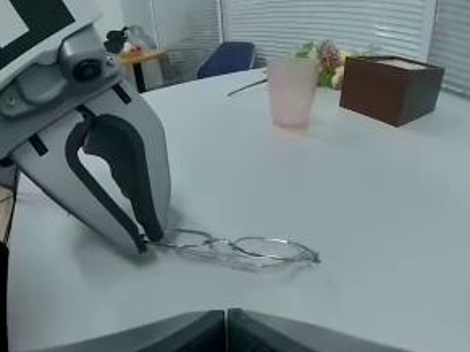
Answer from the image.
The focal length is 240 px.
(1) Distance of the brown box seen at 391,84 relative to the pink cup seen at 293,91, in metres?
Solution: 0.175
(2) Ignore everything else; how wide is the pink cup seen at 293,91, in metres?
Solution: 0.068
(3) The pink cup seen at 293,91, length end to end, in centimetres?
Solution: 10.1
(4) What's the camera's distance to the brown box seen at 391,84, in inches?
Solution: 13.1
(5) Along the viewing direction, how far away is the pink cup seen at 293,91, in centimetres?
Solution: 32.8
